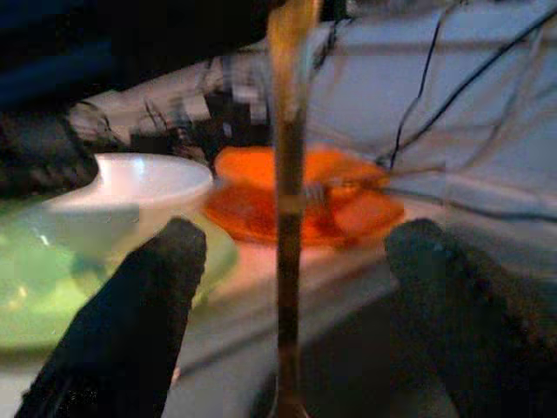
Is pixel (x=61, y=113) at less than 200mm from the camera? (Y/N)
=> Y
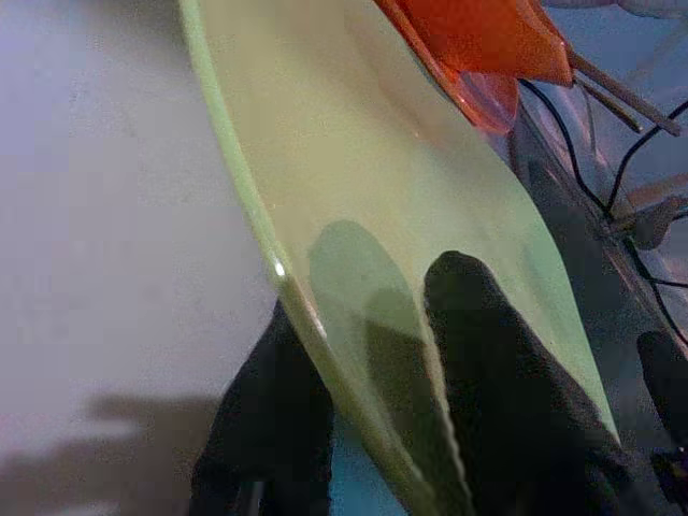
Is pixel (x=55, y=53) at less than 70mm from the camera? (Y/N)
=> N
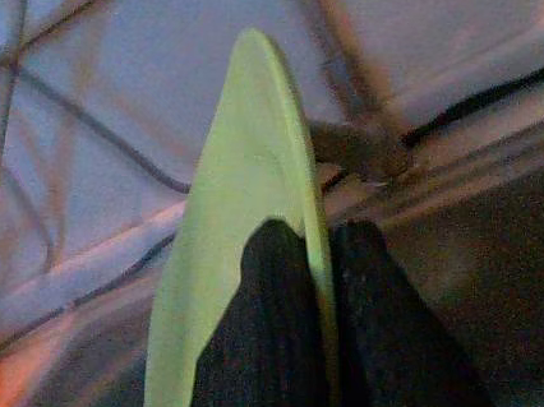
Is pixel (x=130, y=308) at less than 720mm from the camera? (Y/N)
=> Y
